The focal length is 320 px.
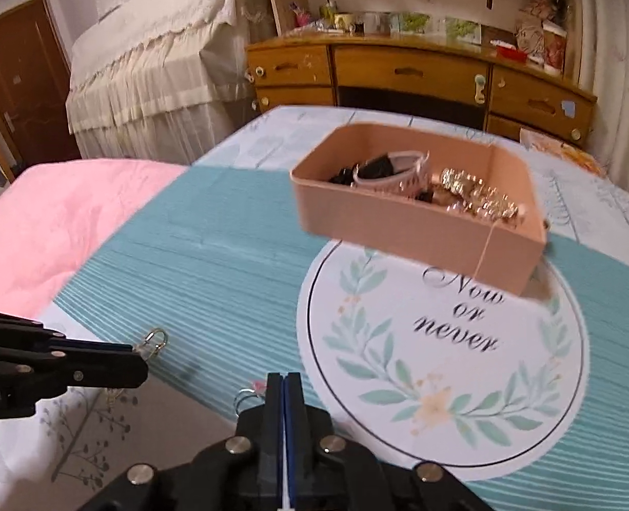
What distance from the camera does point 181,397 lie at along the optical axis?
15.2 cm

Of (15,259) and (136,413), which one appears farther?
(15,259)

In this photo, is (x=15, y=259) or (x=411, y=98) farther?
(x=411, y=98)

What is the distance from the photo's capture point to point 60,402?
0.148 metres

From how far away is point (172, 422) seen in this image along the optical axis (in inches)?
5.56

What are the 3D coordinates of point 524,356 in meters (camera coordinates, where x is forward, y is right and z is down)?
(0.150, 0.128, 0.054)

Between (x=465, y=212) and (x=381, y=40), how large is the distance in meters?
0.839

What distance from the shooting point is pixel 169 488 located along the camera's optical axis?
57 millimetres

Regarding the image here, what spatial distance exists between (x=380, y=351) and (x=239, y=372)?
0.080 meters

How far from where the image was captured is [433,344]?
16.5 centimetres

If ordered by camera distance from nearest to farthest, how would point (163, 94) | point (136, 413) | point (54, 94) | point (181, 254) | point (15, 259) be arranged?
point (136, 413) → point (181, 254) → point (15, 259) → point (163, 94) → point (54, 94)

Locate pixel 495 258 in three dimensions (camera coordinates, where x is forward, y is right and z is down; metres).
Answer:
(0.174, 0.114, -0.002)

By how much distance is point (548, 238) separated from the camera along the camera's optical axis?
0.220 metres

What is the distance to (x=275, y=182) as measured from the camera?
0.305 meters

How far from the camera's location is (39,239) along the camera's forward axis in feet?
1.858

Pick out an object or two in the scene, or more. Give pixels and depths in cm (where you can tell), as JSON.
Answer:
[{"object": "ring", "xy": [245, 396]}, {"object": "earring", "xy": [155, 344], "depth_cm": 16.8}, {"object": "wooden dresser", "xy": [409, 74], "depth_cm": 82.4}]

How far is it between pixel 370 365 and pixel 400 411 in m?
0.031

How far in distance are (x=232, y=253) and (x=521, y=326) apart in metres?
0.211
